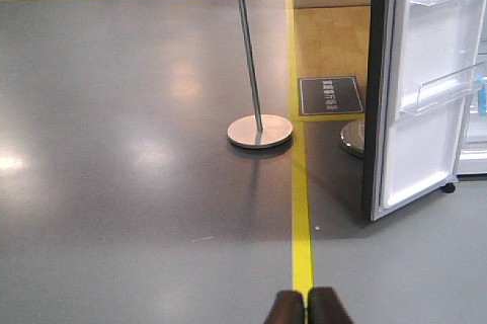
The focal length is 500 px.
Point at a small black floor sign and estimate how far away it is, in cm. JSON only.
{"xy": [323, 94], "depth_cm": 242.8}
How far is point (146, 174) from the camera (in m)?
1.877
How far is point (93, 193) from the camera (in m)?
1.785
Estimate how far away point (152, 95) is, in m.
2.488
